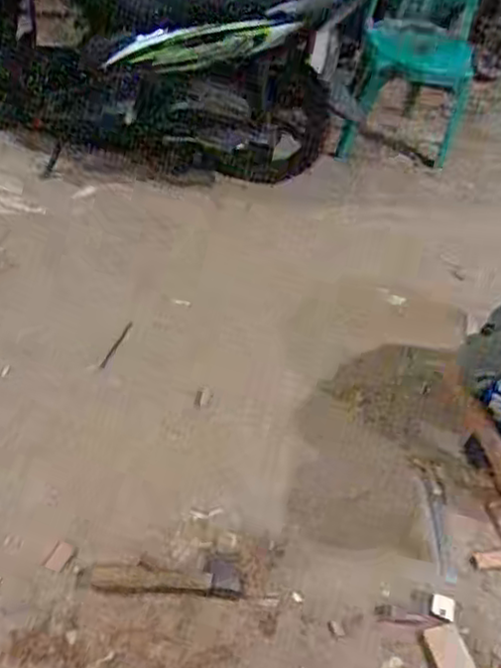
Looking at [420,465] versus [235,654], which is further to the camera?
[420,465]

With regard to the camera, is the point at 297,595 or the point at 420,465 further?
the point at 420,465

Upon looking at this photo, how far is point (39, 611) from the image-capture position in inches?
56.56

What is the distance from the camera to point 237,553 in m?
1.61

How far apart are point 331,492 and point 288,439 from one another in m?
0.18

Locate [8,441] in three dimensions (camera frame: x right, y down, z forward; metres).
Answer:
(-0.607, 0.270, 1.680)

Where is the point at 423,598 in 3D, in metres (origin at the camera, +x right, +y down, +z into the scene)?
(0.388, 0.603, 1.614)

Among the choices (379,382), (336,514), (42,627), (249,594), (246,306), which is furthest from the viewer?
(246,306)

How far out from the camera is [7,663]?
1.36 m

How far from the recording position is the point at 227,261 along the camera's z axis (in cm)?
219.5

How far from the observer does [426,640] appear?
154.9cm

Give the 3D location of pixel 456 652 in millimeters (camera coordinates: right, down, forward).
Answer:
(442, 691, 1540)

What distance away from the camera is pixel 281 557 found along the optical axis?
1.63 meters

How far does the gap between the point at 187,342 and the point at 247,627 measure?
0.90 metres

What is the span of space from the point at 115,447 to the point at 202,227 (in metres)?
0.76

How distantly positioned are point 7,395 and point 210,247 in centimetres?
81.8

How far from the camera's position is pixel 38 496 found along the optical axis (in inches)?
63.39

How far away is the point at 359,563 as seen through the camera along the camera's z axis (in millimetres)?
1662

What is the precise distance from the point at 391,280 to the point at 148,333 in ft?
2.42

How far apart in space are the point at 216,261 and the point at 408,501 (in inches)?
36.65

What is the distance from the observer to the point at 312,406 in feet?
6.22

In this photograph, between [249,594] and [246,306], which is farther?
[246,306]

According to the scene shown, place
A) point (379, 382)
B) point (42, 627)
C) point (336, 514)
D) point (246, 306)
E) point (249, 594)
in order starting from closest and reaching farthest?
point (42, 627), point (249, 594), point (336, 514), point (379, 382), point (246, 306)
